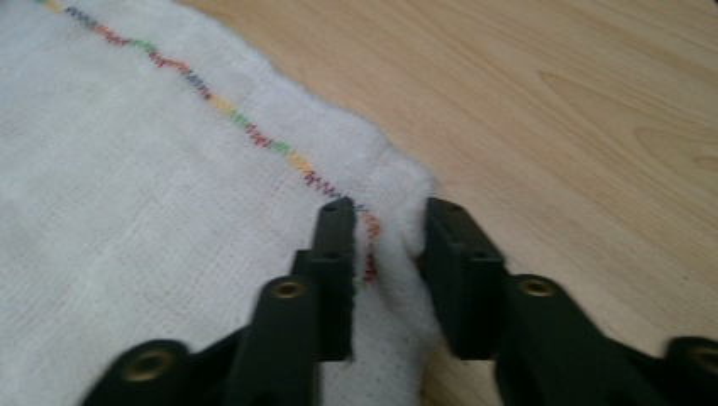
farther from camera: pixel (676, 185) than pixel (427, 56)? Nope.
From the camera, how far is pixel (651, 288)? 4.2 inches.
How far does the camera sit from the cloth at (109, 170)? 4.4 inches.
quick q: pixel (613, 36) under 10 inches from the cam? Yep.
